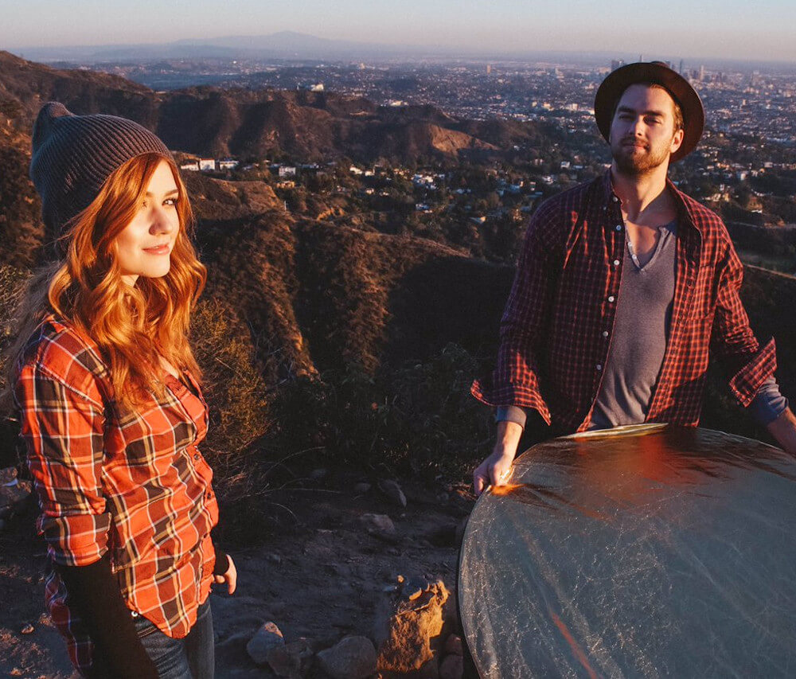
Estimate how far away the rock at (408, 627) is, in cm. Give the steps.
Edges: (418, 576), (400, 678)
Actual size ≈ 38.6 cm
Size in pixels = √((418 − 400)² + (678 − 576)²) = 104 px
Focal length ≈ 690 px
Depth = focal length × actual size / size in pixels = 690 × 38.6 / 104 = 256.1 cm
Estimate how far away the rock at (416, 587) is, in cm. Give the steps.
Edges: (401, 585), (428, 585)
Actual size ≈ 10.7 cm
Size in pixels = 428 − 401 = 27 px
Depth = focal length × actual size / size in pixels = 690 × 10.7 / 27 = 273.4 cm
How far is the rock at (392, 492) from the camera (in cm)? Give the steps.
Edges: (379, 480), (406, 506)
Actual size ≈ 26.4 cm
Size in pixels = √((406 − 379)² + (506 − 480)²) = 37 px
Depth = focal length × actual size / size in pixels = 690 × 26.4 / 37 = 492.3 cm
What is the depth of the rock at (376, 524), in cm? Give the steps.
Edges: (361, 521), (394, 524)
Actual size ≈ 20.7 cm
Size in pixels = √((394 − 361)² + (524 − 521)²) = 33 px
Depth = focal length × actual size / size in pixels = 690 × 20.7 / 33 = 432.8 cm
